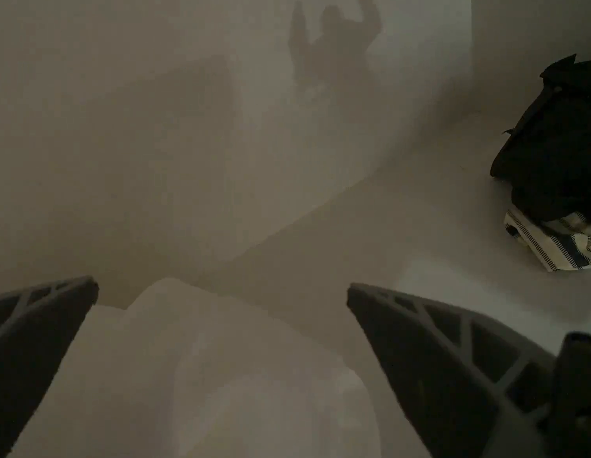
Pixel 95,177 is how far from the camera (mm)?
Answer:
Roughly 357 mm
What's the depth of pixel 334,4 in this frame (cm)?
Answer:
Roughly 45.0 cm
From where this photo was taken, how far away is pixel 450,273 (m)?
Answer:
Roughly 0.457 m
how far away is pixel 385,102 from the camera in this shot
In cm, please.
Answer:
Roughly 58.1 cm
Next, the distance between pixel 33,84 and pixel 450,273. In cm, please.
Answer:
Roughly 47.5 cm
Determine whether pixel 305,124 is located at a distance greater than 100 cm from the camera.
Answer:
Nope
